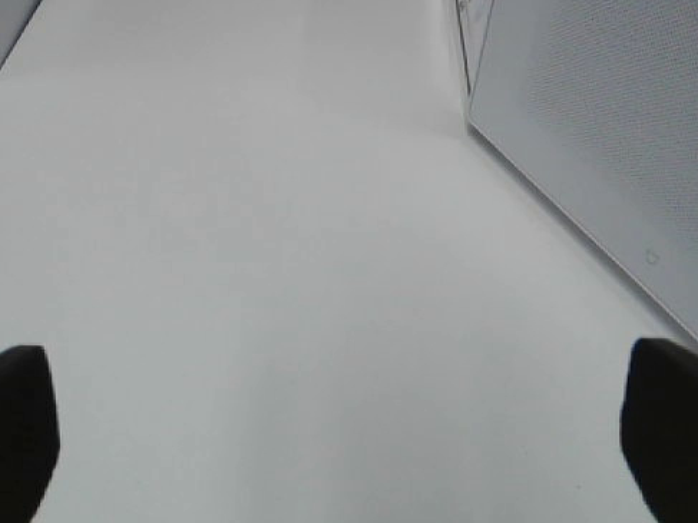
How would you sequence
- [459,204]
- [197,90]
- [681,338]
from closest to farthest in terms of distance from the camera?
1. [681,338]
2. [459,204]
3. [197,90]

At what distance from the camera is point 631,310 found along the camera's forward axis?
0.437 metres

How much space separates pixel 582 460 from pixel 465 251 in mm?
146

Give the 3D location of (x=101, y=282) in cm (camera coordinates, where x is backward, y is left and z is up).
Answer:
(-44.1, 15.4, -1.3)

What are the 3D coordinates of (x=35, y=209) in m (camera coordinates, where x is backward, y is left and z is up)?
(-0.479, 0.213, 0.035)

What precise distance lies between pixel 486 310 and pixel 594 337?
6.3 cm

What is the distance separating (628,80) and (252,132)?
0.891 ft

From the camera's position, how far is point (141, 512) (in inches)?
13.96

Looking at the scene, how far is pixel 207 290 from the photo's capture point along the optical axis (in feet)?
1.442

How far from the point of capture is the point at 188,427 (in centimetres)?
38.2

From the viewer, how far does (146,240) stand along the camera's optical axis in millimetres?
464

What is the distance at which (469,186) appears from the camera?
1.642ft

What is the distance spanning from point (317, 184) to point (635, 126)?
8.35 inches

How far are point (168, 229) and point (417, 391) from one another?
197 mm

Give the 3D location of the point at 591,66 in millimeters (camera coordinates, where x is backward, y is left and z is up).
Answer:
(-405, -140, 113)

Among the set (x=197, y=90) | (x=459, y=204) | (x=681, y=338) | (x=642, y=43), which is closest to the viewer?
(x=642, y=43)

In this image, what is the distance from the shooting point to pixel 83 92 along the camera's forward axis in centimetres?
56.2

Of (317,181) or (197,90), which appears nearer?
(317,181)

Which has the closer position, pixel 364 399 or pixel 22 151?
pixel 364 399

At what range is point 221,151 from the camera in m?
0.520

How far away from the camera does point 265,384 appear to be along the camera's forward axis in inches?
15.72

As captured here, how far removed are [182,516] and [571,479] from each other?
0.636 ft

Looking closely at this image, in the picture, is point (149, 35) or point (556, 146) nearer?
point (556, 146)
